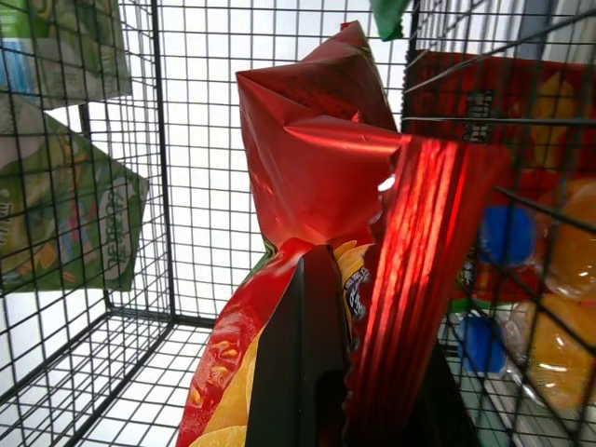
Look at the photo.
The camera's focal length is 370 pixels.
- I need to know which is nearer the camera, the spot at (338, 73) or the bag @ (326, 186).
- The bag @ (326, 186).
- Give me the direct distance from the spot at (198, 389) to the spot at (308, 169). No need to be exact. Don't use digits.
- Seven centimetres.
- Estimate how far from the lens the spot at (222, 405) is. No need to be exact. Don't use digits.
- Nine centimetres.
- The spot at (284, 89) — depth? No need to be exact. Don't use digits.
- Eleven centimetres.
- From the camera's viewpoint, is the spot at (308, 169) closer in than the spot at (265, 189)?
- Yes.
